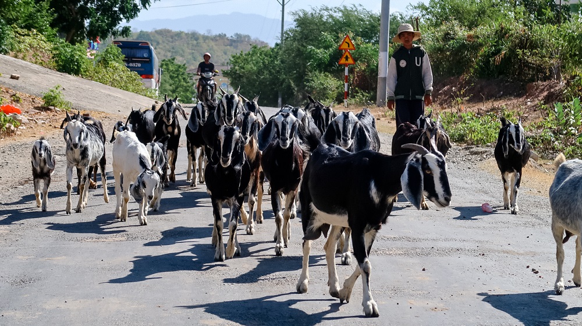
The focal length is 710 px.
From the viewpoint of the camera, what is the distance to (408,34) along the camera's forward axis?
1134 cm

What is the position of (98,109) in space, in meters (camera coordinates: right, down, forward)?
(-6.09, -1.68, 22.42)

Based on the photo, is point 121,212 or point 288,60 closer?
point 121,212

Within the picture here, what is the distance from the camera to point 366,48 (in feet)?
110

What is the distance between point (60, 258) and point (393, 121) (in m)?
16.1

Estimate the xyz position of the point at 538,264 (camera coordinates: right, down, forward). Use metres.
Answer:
(2.55, 1.05, 7.32)

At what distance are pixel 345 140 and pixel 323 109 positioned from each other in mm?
2395

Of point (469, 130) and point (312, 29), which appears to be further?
point (312, 29)

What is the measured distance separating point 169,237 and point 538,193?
6.38 m

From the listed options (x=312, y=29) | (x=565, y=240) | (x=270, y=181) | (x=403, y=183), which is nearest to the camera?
(x=403, y=183)

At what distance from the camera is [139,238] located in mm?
8500

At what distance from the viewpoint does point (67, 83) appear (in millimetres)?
24922

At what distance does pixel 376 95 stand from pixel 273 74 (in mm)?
14663

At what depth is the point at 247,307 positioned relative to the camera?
19.1ft

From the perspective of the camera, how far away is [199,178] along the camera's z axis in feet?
42.1

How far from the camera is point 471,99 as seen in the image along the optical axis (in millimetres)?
24875

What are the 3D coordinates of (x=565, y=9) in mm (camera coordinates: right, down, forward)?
(12163, -6783, 31438)

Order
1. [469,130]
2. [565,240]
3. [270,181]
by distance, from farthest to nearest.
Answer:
[469,130]
[270,181]
[565,240]

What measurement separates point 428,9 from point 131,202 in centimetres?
2485

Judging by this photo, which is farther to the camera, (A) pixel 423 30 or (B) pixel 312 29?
(B) pixel 312 29

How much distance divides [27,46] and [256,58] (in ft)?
74.4

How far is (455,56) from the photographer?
27.8 metres

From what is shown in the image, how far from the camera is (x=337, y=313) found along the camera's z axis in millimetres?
5719
